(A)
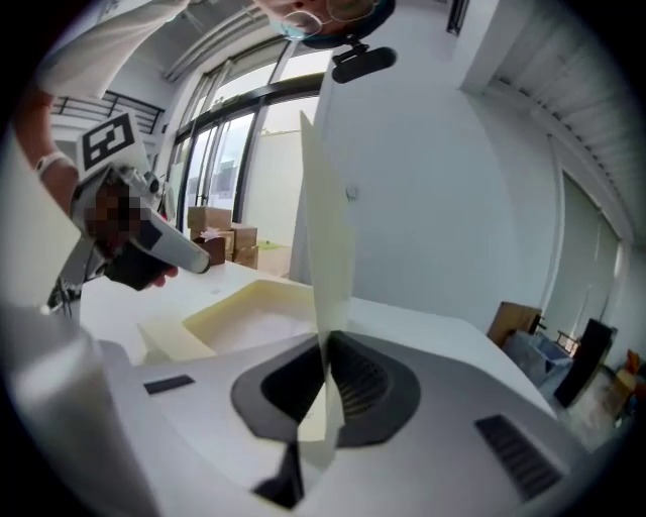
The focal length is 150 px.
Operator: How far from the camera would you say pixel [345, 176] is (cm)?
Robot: 97.0 centimeters
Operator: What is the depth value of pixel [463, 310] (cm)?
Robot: 85.6 centimeters
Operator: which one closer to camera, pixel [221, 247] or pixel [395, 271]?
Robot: pixel [221, 247]
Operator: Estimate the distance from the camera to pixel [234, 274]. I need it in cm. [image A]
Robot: 53.5 centimeters
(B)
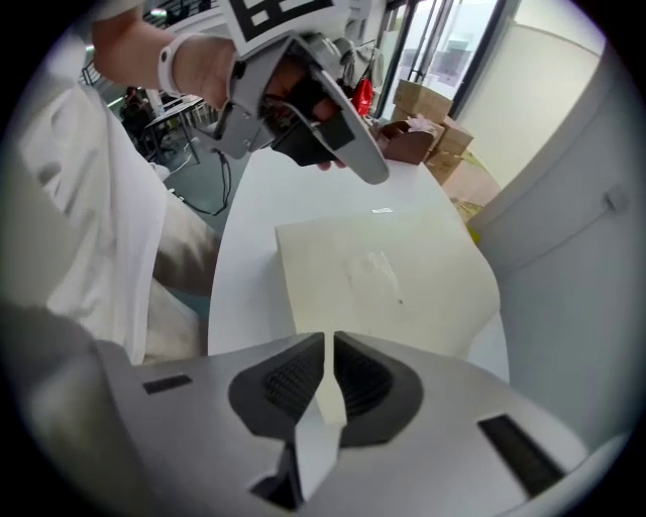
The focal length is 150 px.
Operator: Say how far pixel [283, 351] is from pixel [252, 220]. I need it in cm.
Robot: 26.0 centimeters
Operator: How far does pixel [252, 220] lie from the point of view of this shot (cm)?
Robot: 27.1 centimeters
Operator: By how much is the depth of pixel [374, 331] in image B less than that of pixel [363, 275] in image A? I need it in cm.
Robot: 82.8 centimeters
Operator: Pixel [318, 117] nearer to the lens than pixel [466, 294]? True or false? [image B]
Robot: true
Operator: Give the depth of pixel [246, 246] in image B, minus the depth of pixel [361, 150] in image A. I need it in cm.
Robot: -66.8 centimeters
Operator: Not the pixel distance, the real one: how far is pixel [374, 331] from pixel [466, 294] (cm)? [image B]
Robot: 21.4 centimeters
